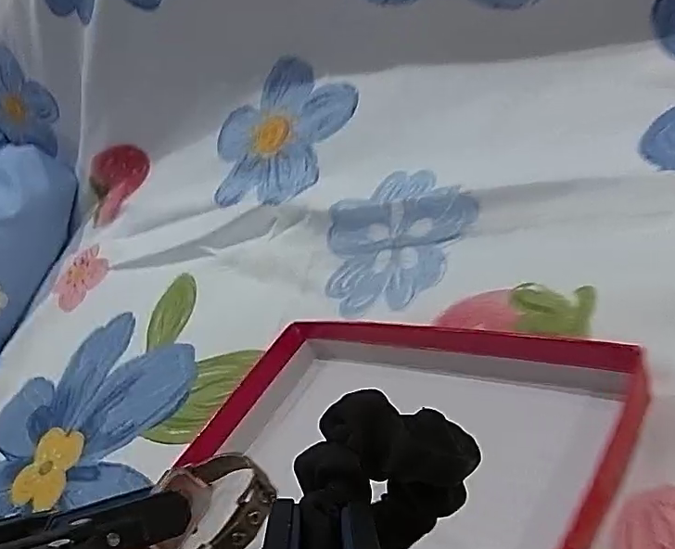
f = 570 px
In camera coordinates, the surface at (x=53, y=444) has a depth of 39.7 cm.
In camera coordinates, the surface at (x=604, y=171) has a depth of 29.0 cm.
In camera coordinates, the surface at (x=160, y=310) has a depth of 44.8 cm.
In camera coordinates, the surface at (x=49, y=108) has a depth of 61.0 cm.
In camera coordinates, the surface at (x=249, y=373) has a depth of 32.1 cm.
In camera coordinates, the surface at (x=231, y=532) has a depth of 18.1 cm.
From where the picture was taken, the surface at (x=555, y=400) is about 22.4 cm away.
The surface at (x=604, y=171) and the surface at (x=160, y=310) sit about 34.1 cm from each other.
